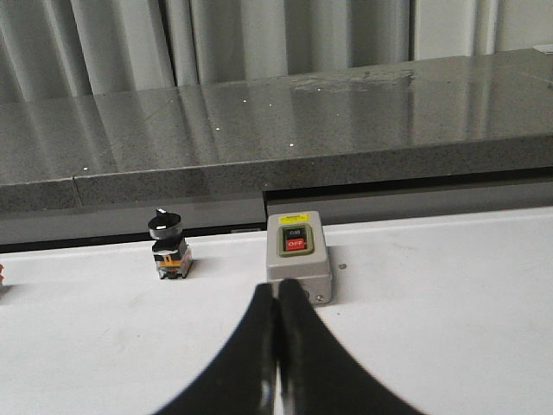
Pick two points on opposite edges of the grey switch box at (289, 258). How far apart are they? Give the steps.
Real span ≈ 5.6 cm
Edges: (266, 260), (327, 256)
Span in the image = √((327 − 266)² + (260 − 256)²) = 61 px
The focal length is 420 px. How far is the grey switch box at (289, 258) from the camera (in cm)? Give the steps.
Depth = focal length × real span / span in the image = 420 × 5.6 / 61 = 38.6 cm
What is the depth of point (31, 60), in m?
1.097
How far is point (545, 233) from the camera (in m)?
0.468
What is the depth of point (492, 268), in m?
0.420
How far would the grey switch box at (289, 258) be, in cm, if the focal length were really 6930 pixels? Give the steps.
Depth = focal length × real span / span in the image = 6930 × 5.6 / 61 = 636.2 cm
